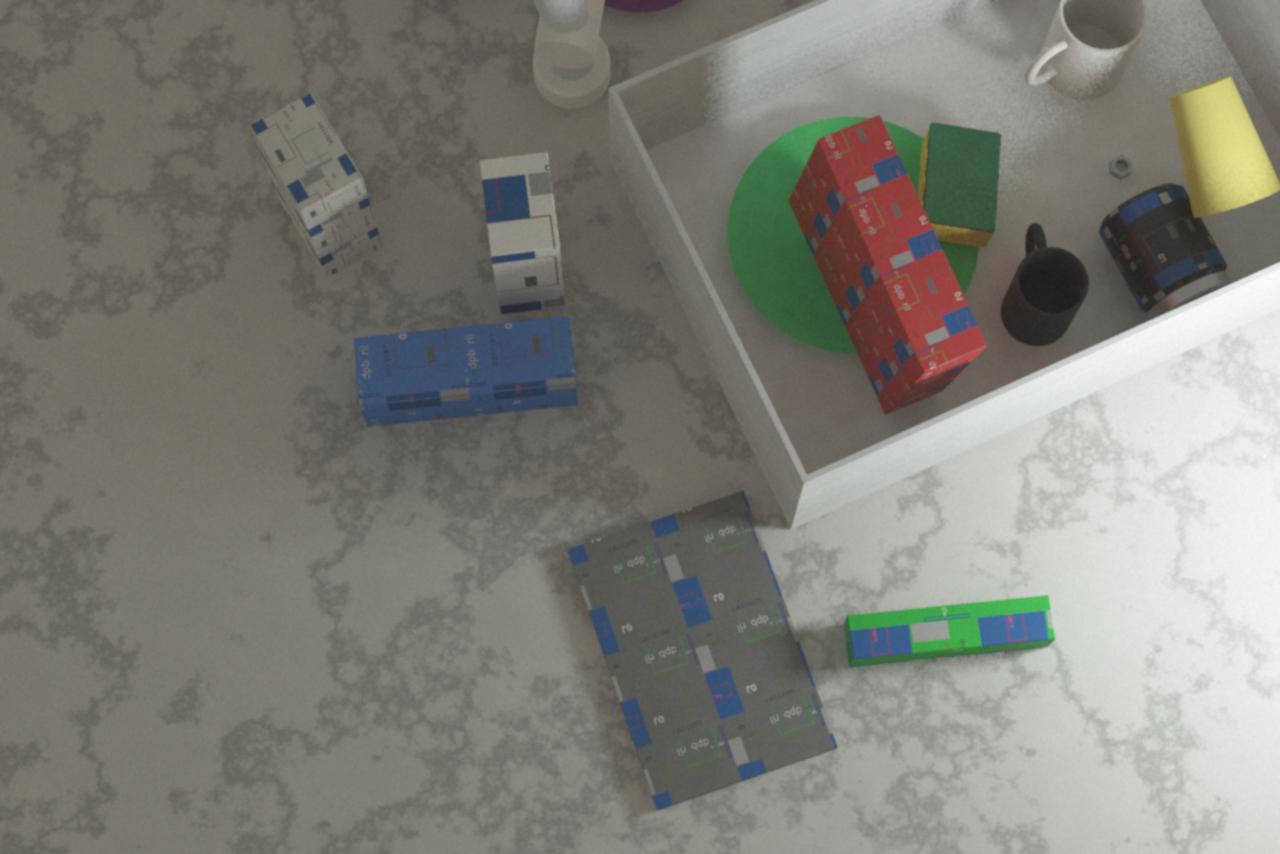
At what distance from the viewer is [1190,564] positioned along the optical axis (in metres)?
2.150

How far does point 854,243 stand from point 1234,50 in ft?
1.626

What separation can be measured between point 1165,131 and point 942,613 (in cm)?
53.6

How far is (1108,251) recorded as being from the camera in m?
2.229

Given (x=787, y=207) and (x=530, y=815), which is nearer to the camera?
(x=530, y=815)

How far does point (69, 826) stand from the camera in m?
2.083

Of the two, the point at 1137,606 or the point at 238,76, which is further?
the point at 238,76

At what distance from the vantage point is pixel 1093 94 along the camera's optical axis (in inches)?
88.93

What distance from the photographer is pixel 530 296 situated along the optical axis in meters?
2.173

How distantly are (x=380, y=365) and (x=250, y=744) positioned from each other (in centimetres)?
35.9

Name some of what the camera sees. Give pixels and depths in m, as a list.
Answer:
- mug (1043, 292): 2.213 m

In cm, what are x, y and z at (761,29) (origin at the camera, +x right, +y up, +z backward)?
(10.9, 35.7, -210.8)

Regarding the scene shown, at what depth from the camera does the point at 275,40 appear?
228.9 cm

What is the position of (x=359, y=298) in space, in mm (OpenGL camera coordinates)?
(-265, 121, -2218)

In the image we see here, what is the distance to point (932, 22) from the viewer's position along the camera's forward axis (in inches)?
89.72

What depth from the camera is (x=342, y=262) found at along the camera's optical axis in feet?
7.246

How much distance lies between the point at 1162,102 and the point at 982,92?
17.4cm
